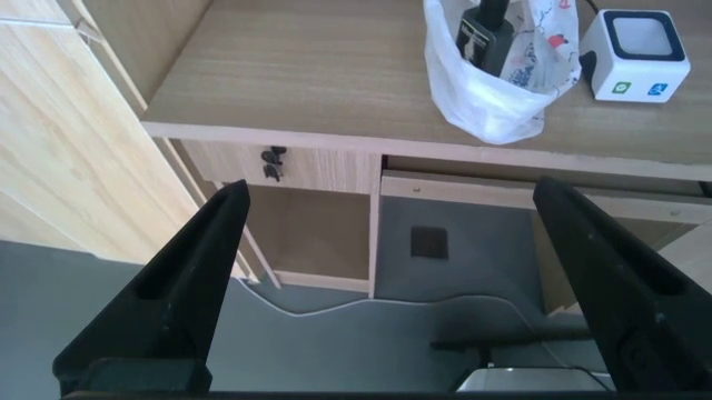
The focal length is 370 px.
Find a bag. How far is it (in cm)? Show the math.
Position in the image: (493, 106)
Opposite edges: (427, 72), (580, 72)
Size in the image = 580 - 427 = 153 px
Actual size ~ 17.5 cm
Depth = focal length * actual size / size in the image = 370 * 17.5 / 153 = 42.3 cm
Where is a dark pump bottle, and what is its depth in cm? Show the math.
Position in the image: (485, 33)
Opposite edges: (459, 27), (512, 40)
Size in the image = sqrt((512 - 459)**2 + (40 - 27)**2) = 55 px
Actual size ~ 6.5 cm
Depth = focal length * actual size / size in the image = 370 * 6.5 / 55 = 43.7 cm
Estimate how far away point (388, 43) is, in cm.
57.4
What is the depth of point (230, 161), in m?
0.556
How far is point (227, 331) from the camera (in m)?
1.044
